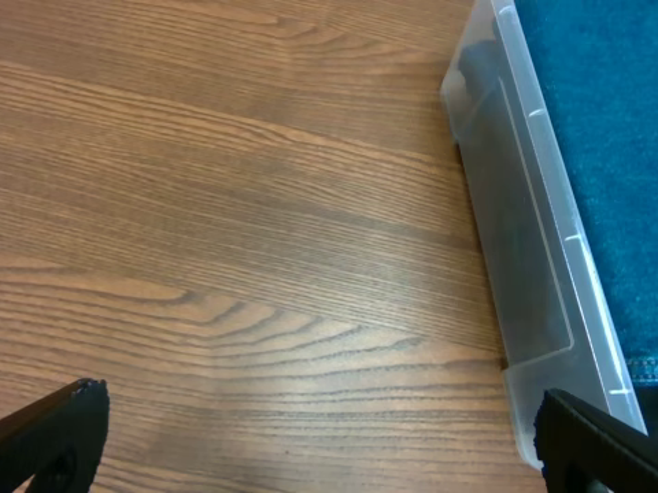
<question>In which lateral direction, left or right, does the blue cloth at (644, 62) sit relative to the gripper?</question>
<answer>right</answer>
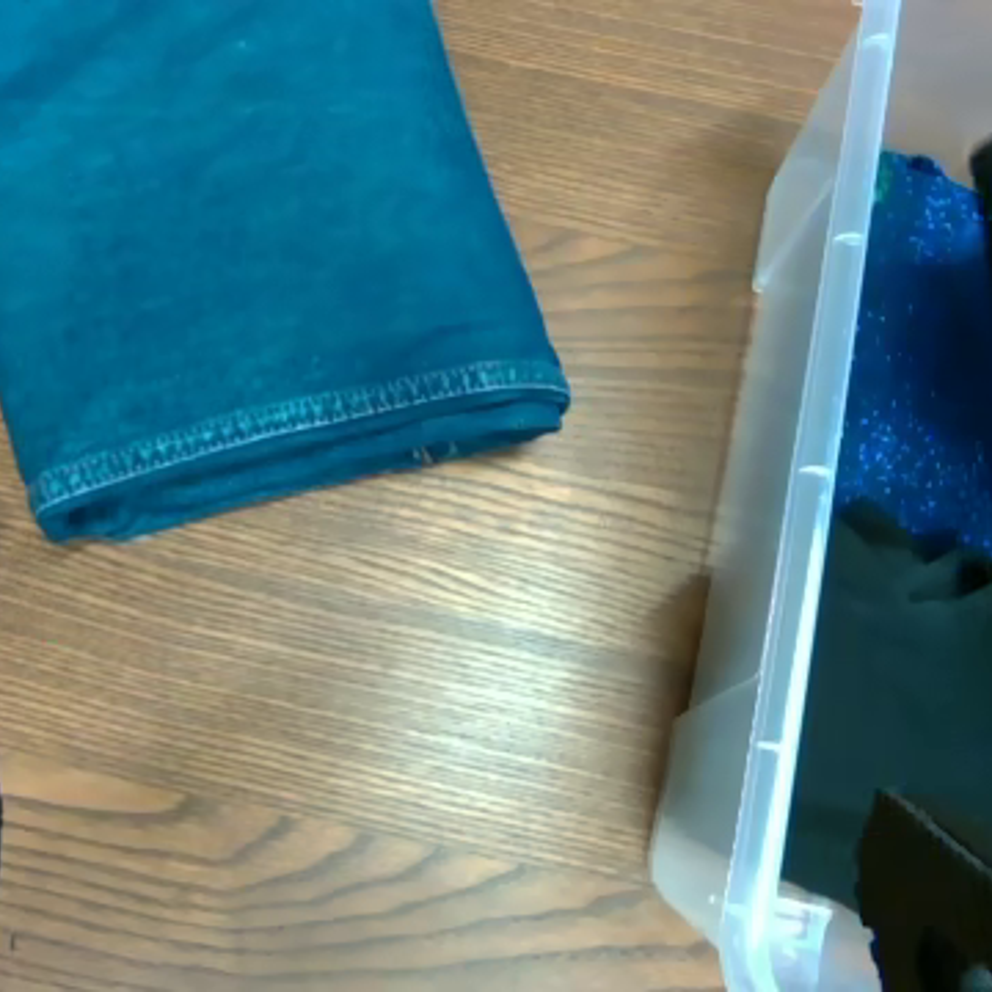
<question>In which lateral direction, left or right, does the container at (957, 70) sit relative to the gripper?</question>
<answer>right</answer>
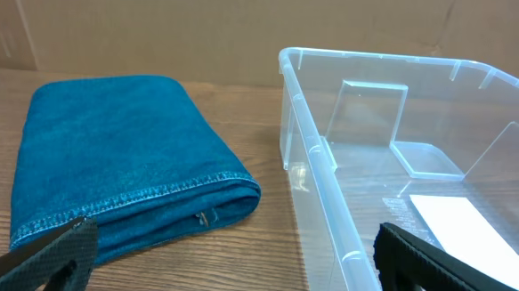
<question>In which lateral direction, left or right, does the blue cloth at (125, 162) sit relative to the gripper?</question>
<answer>left</answer>
